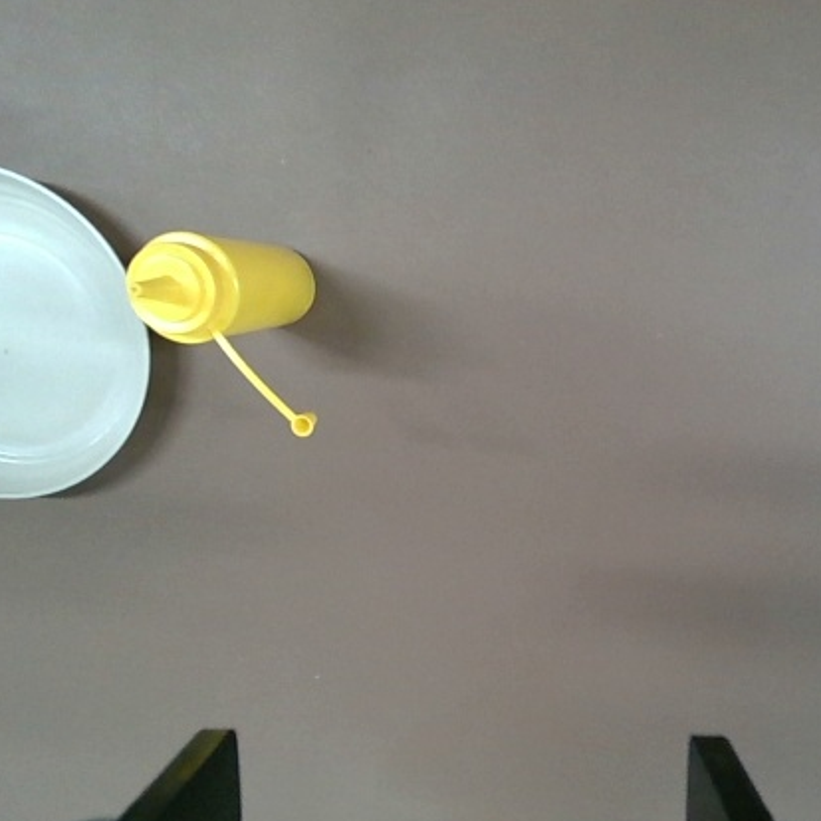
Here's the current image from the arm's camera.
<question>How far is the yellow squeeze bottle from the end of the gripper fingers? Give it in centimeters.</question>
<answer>24.3</answer>
